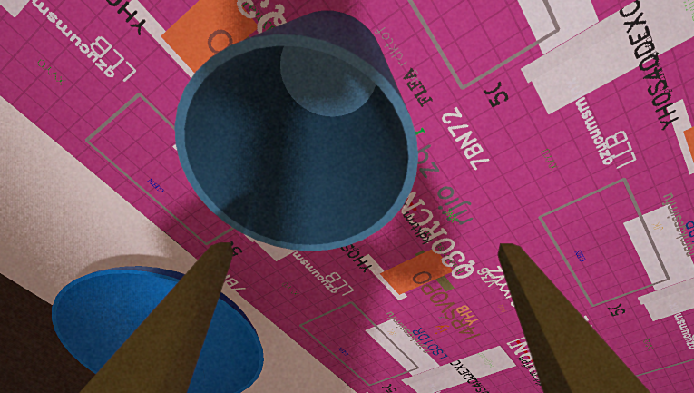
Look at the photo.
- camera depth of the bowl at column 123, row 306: 12.8 inches
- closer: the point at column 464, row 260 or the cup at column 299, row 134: the cup at column 299, row 134
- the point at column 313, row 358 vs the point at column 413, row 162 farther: the point at column 313, row 358
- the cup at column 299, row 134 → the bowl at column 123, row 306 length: 8.6 inches
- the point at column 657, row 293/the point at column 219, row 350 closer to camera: the point at column 657, row 293
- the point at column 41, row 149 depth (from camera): 10.0 inches
